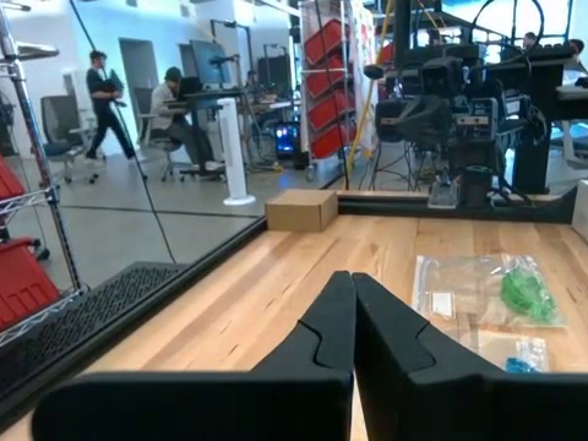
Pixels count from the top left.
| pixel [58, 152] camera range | 512.1 cm |
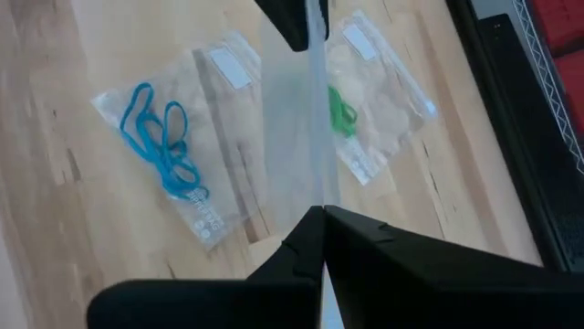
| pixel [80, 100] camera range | 25.1 cm |
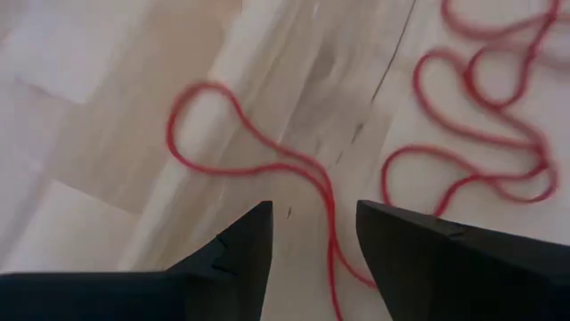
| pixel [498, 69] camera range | 13.6 cm |
